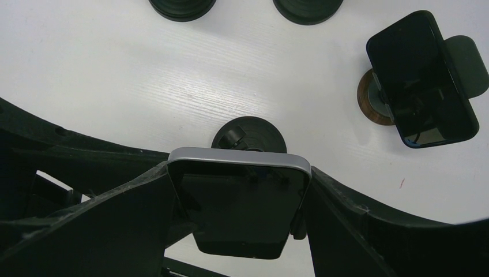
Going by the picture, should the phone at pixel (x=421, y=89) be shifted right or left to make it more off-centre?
right
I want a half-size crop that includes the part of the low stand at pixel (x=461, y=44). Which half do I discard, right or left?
left
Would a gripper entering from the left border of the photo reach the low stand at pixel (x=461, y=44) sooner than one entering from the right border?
no
